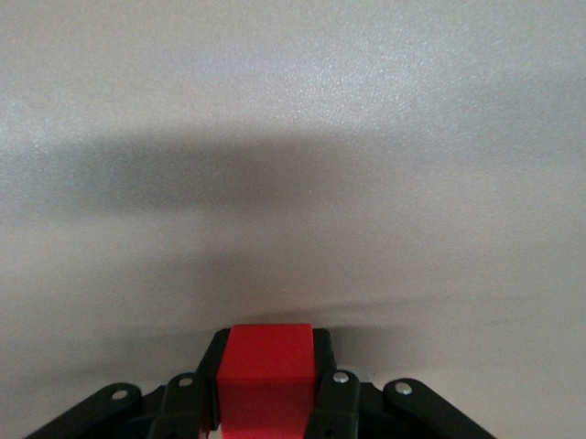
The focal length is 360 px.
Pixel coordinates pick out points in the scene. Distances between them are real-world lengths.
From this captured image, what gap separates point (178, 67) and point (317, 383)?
0.391 feet

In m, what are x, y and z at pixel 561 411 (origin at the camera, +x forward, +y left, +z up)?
(0.161, -0.122, -0.087)

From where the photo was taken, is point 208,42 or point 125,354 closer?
point 208,42

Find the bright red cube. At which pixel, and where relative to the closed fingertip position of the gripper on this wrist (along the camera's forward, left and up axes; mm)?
[267, 375], offset (-47, -2, 9)

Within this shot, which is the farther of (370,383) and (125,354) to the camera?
(125,354)

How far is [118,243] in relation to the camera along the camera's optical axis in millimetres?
142

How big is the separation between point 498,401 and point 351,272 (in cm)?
9.4

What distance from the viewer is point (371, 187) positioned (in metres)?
0.135

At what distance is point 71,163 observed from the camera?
134 mm

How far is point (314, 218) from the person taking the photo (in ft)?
0.455

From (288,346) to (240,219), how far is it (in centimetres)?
5.2

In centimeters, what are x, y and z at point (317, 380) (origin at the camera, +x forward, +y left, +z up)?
(11.7, -0.7, -5.3)

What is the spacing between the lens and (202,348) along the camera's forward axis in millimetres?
154

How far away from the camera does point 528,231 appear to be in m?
0.140

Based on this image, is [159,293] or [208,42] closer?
[208,42]

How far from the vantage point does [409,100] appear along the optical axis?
0.127 meters

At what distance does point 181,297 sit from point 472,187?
12.5 cm

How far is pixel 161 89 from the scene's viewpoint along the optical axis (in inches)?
4.99
